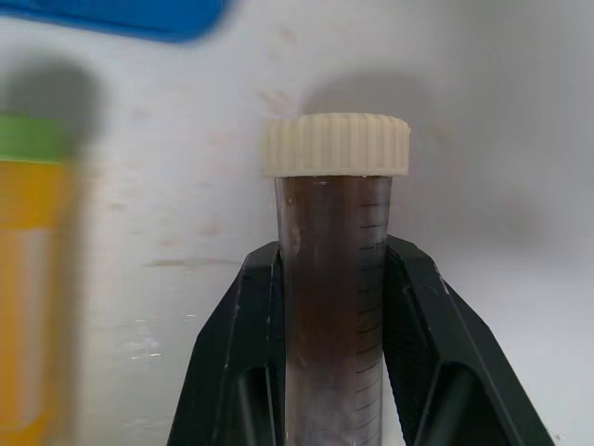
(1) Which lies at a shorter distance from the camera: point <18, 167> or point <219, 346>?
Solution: Point <219, 346>.
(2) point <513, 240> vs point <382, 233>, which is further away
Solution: Point <513, 240>.
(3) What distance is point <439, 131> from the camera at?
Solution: Around 10.0 cm.
